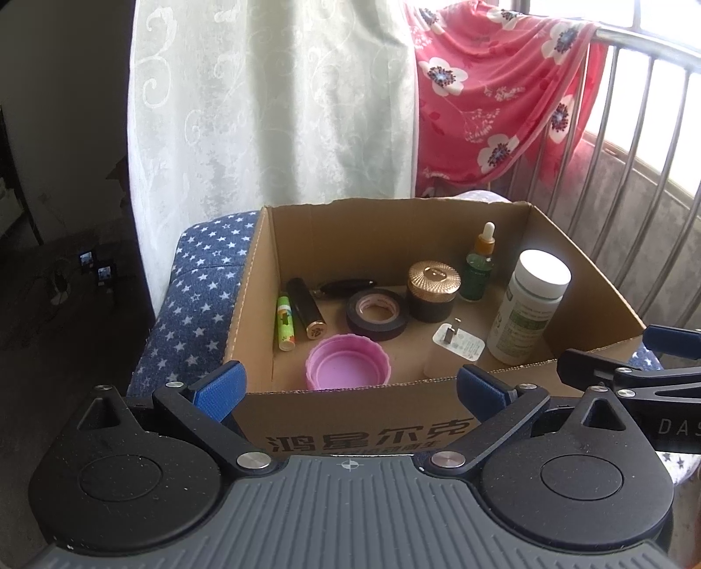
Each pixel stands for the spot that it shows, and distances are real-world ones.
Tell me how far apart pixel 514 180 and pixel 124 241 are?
186.8 cm

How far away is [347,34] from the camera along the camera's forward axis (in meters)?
0.794

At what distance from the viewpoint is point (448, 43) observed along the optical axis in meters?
1.149

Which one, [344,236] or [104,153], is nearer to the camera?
[344,236]

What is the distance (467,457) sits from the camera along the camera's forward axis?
2.40 inches

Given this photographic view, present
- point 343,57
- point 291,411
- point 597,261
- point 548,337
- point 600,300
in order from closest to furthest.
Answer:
point 291,411
point 600,300
point 548,337
point 343,57
point 597,261

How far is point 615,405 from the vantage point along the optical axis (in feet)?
0.233

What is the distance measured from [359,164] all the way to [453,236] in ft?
2.755

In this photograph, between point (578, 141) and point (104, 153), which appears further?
point (104, 153)

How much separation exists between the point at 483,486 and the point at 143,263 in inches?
15.00

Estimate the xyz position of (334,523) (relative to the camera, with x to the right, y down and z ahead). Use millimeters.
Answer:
(-3, 39, 44)

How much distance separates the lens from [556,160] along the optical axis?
3.500 feet

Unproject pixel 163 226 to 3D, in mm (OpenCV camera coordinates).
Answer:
(-256, -85, 389)

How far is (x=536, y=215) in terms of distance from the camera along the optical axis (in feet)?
1.061

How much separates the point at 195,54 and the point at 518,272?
51.8 cm

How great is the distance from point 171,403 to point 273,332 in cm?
23.1

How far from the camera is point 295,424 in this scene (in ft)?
0.575

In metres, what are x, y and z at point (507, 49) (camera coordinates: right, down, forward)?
(0.643, -0.993, 0.976)

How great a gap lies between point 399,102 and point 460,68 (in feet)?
1.587

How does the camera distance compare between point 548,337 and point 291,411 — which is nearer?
point 291,411

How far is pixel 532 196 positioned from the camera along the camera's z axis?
125.3 cm

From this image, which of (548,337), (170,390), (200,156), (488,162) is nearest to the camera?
(170,390)

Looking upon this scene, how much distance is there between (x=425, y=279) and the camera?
1.074 feet
